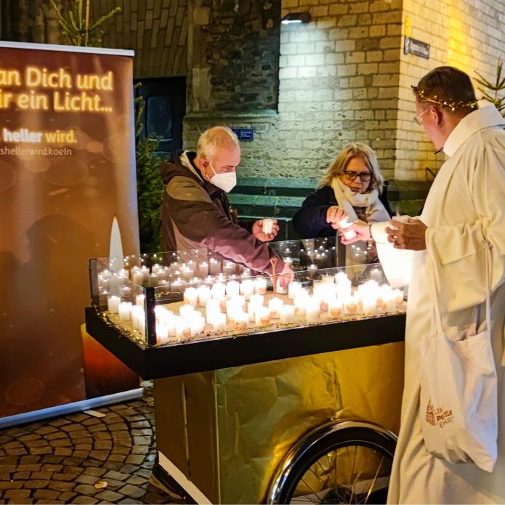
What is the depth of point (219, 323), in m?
2.604
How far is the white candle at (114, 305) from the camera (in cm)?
295.7
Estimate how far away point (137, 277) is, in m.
3.049
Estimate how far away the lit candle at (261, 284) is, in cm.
287.9
